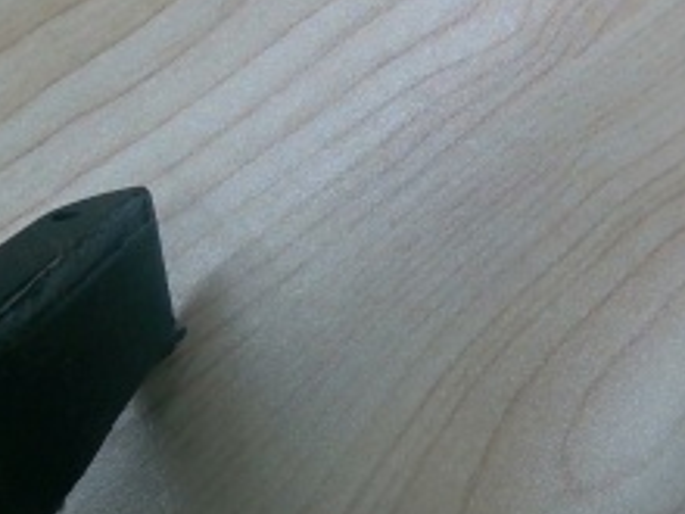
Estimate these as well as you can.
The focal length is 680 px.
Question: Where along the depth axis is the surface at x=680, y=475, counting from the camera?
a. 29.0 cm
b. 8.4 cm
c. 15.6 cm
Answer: b

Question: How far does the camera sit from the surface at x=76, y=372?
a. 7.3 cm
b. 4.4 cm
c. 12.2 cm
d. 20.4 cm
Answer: a

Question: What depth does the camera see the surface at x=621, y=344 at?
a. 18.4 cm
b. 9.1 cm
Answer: b

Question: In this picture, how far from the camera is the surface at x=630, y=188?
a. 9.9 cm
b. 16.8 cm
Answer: a

